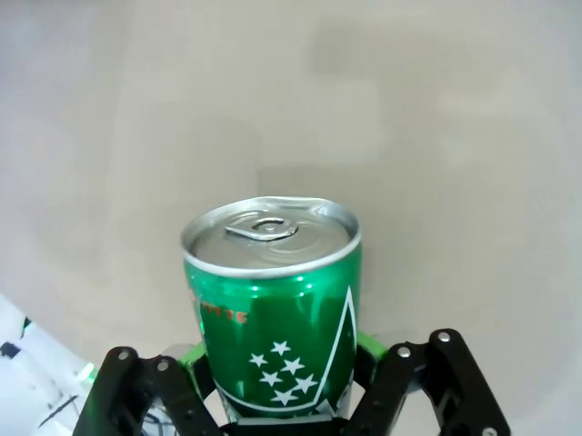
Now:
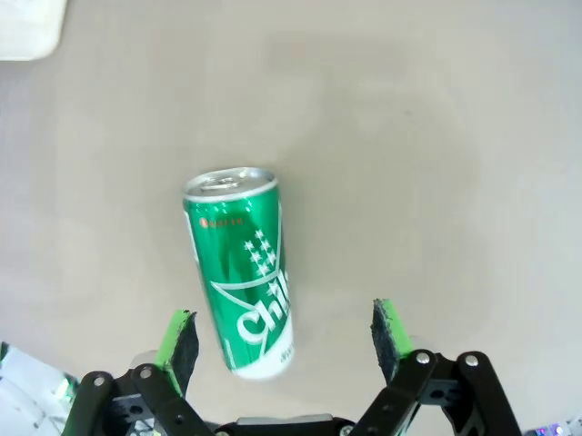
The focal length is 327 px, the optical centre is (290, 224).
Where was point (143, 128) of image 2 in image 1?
[249, 87]
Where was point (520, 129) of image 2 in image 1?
out of view
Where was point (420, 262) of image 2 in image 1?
[557, 322]
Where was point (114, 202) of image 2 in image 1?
[187, 186]
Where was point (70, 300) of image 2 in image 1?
[109, 295]
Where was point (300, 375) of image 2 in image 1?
hidden
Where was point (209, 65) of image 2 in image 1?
[369, 12]
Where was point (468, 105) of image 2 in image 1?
out of view
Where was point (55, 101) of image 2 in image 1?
[120, 35]
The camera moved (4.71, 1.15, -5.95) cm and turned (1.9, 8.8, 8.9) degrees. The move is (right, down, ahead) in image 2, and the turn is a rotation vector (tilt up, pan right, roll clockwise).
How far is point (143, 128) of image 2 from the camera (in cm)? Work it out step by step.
Same point in image 1: (249, 87)
Lens distortion: too large to triangulate
Depth by eye ≈ 18.4 cm
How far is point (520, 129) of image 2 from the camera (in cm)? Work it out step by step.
Same point in image 1: out of view, so can't triangulate
Depth by eye ≈ 17.4 cm
